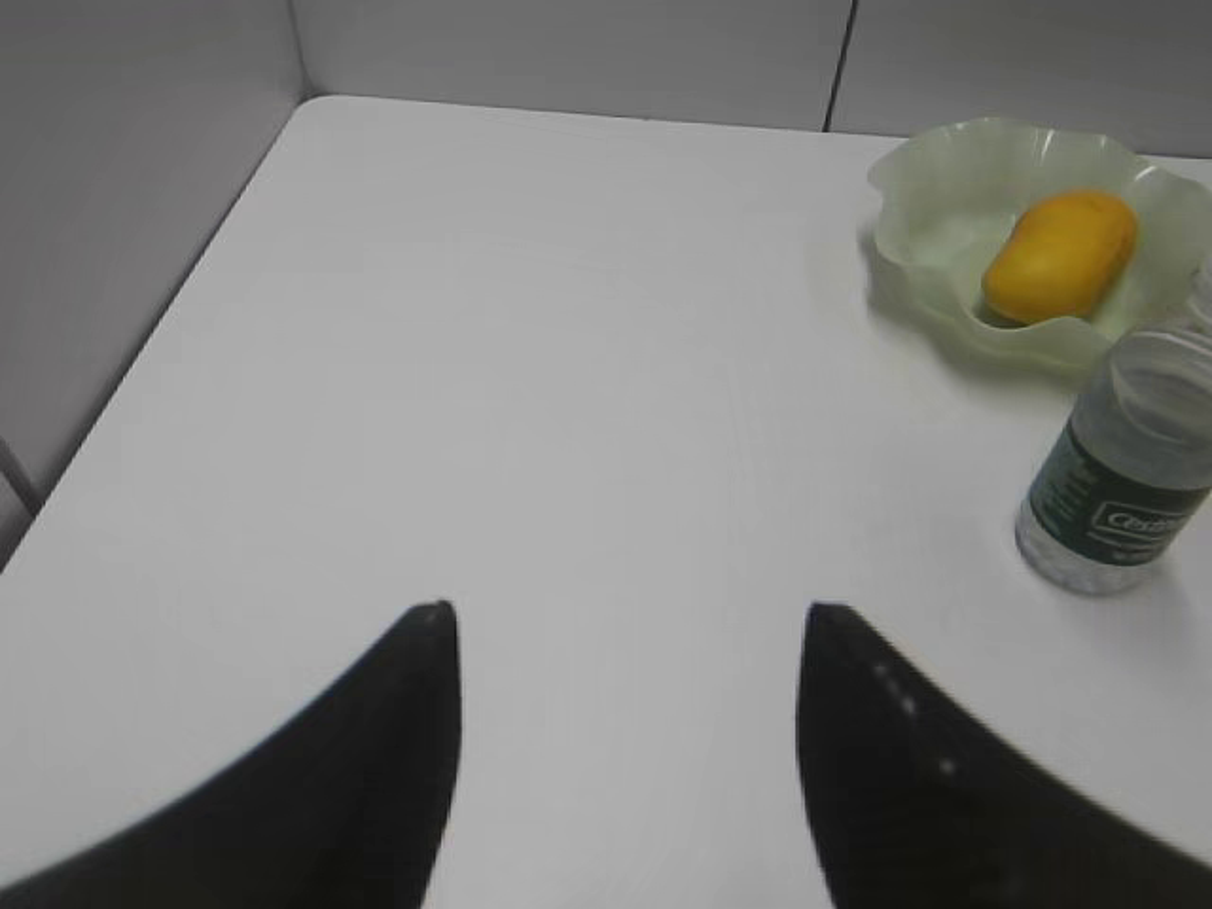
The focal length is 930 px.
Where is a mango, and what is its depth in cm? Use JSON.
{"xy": [1070, 245], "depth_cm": 52.4}
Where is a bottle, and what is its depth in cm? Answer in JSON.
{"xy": [1125, 474], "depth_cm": 37.0}
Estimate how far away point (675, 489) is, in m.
0.458
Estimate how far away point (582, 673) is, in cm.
38.8
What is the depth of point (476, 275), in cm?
57.0
